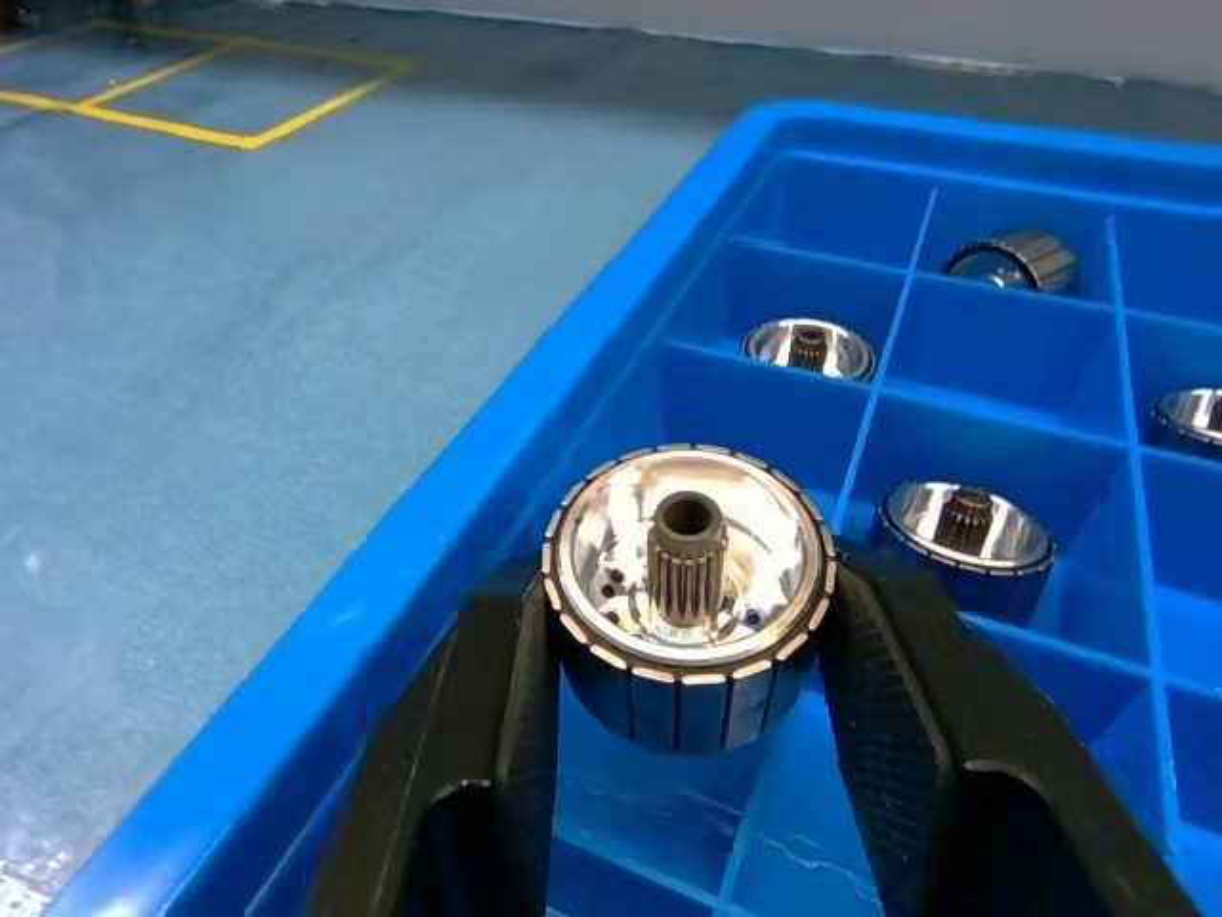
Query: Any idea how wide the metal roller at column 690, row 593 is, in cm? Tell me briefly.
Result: The real-world width of the metal roller at column 690, row 593 is close to 3.4 cm.
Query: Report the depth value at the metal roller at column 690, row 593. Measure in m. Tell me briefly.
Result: Measured from the camera, the metal roller at column 690, row 593 is 0.089 m away.
